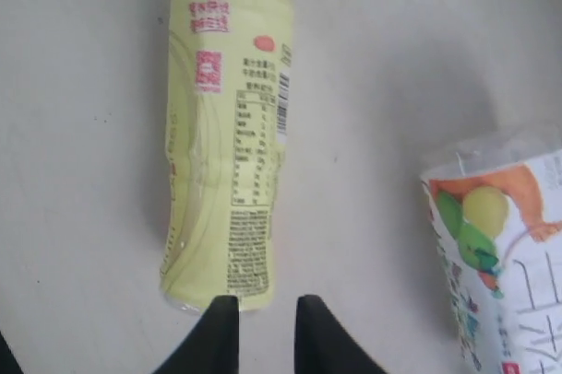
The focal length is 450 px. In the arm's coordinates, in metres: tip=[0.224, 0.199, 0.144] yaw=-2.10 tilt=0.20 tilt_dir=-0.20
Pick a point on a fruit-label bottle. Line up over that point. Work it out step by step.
Fruit-label bottle: pixel (493, 277)
Going straight down, the gripper lands at: (277, 211)
Offset right in the image ≈ 0.105 m
Offset up in the image ≈ -0.017 m
Image right, in the arm's axes = (cos(yaw), sin(yaw)) = (cos(-2.10), sin(-2.10)) = (-0.505, -0.863)
Image up, in the arm's axes = (-sin(yaw), cos(yaw)) = (0.863, -0.505)
Move = offset right × image right + offset up × image up = 0.105 × (-0.505, -0.863) + (-0.017) × (0.863, -0.505) = (-0.068, -0.082) m
New position = tip + move = (0.224, 0.199) + (-0.068, -0.082) = (0.156, 0.117) m
Length of the move = √((-0.068)² + (-0.082)²) = 0.107 m
Lined up already (within 0.02 m)? 0.107 ≥ 0.02, so no
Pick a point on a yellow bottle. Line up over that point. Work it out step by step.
Yellow bottle: pixel (221, 166)
Going straight down, the gripper lands at: (277, 211)
Offset right in the image ≈ -0.026 m
Offset up in the image ≈ 0.033 m
Image right, in the arm's axes = (cos(yaw), sin(yaw)) = (cos(-2.10), sin(-2.10)) = (-0.505, -0.863)
Image up, in the arm's axes = (-sin(yaw), cos(yaw)) = (0.863, -0.505)
Move = offset right × image right + offset up × image up = -0.026 × (-0.505, -0.863) + 0.033 × (0.863, -0.505) = (0.042, 0.006) m
New position = tip + move = (0.224, 0.199) + (0.042, 0.006) = (0.266, 0.205) m
Length of the move = √(0.042² + 0.006²) = 0.042 m
Lined up already (within 0.02 m)? 0.042 ≥ 0.02, so no
